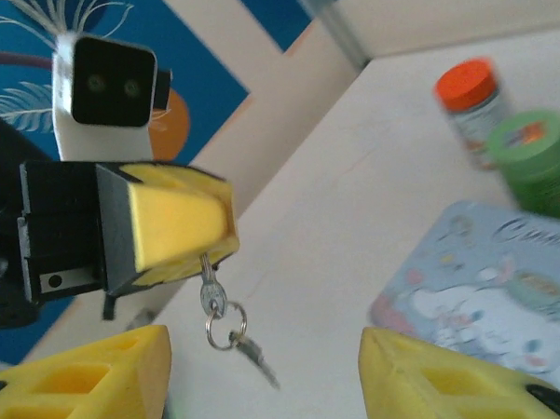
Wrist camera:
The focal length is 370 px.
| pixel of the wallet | no wallet in this image |
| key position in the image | (210, 273) |
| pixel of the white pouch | not in frame |
